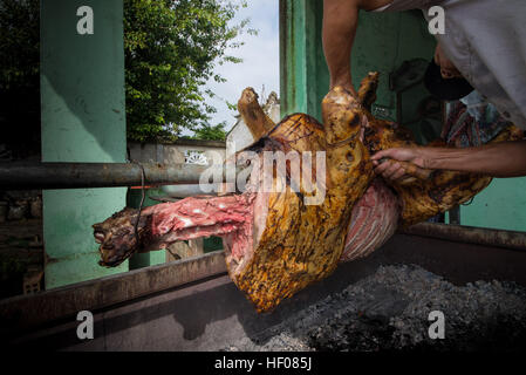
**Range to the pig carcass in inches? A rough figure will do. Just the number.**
37

